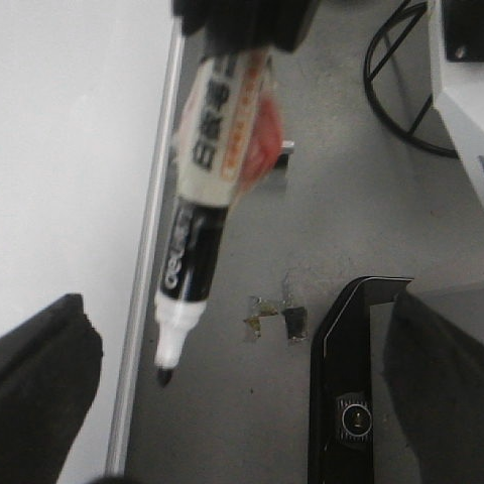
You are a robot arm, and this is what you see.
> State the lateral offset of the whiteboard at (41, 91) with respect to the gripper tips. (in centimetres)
13 cm left
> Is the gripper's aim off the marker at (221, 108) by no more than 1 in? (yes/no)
no
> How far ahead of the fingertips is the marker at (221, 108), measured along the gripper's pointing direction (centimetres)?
4 cm
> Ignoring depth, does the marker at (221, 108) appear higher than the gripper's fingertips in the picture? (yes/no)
yes
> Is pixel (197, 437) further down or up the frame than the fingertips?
down
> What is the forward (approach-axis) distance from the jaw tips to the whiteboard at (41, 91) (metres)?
0.23 m
